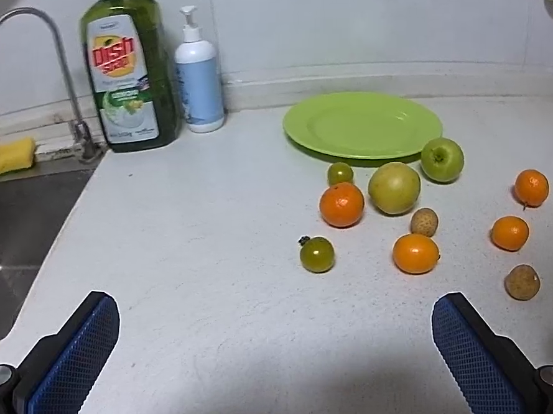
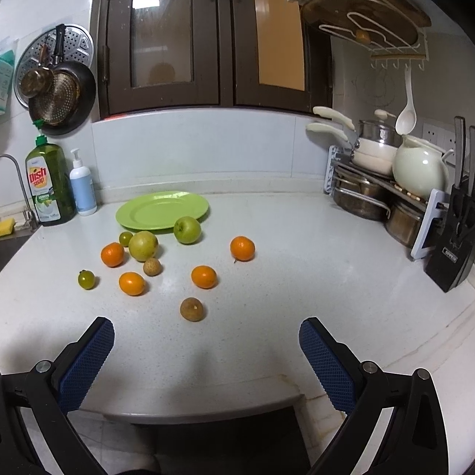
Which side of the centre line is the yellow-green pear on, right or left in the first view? Right.
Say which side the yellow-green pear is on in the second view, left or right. Left.
